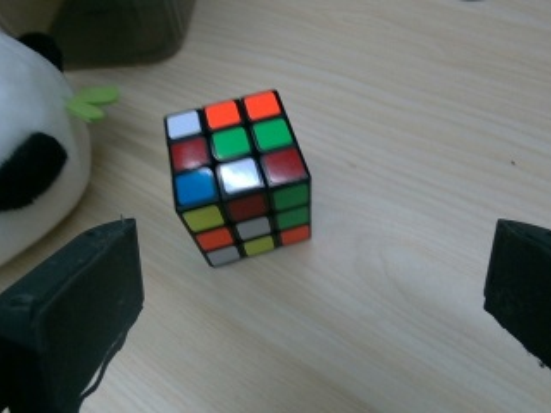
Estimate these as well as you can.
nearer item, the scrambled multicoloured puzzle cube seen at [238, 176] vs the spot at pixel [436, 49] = The scrambled multicoloured puzzle cube seen at [238, 176]
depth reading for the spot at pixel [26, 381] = 5.7 centimeters
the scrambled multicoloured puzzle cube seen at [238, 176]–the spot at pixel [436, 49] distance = 20.4 centimeters
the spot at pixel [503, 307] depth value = 8.3 centimeters
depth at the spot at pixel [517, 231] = 7.8 centimeters
